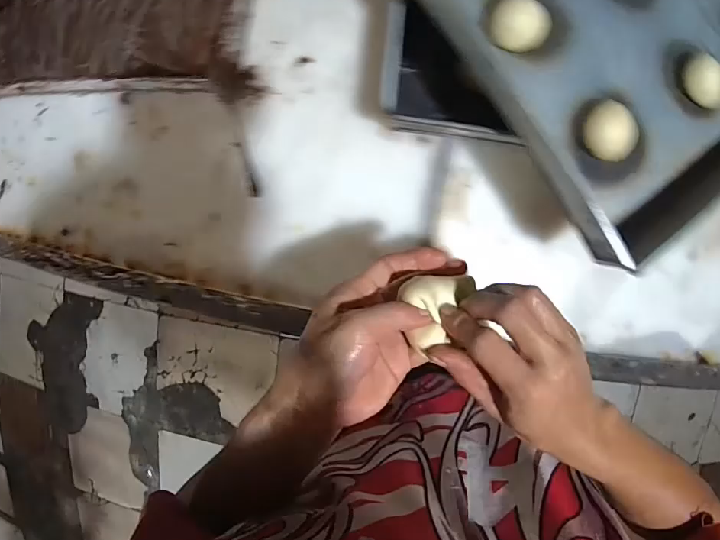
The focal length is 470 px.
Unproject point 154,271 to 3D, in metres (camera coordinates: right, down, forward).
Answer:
(-0.210, 0.004, 0.449)

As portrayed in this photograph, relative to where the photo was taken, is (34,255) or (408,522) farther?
(34,255)

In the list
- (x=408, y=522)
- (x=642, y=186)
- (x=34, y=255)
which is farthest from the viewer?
(x=34, y=255)

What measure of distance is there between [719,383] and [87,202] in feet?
2.570

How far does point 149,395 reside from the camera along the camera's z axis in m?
1.366

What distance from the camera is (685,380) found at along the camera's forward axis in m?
0.450

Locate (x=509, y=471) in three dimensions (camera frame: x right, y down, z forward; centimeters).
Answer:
(11.0, 15.4, 31.8)

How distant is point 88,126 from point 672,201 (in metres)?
0.640

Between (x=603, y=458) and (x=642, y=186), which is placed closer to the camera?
(x=603, y=458)

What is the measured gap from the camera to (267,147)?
42.9 cm

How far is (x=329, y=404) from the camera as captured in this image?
273 millimetres

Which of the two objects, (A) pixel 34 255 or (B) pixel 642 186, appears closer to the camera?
(B) pixel 642 186

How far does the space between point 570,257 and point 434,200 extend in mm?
150

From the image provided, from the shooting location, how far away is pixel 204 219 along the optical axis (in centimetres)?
43.4

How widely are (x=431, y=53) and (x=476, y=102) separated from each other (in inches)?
2.54

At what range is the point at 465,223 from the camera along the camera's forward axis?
43.7 cm

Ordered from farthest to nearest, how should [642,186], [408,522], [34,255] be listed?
[34,255]
[642,186]
[408,522]

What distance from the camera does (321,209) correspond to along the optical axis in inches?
17.11

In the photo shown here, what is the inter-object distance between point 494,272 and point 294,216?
19.8cm

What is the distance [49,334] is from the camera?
138.3cm

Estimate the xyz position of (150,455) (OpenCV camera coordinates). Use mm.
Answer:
(-709, 632, 1385)

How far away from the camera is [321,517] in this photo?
26.3 centimetres

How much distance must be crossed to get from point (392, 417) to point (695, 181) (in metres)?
0.407
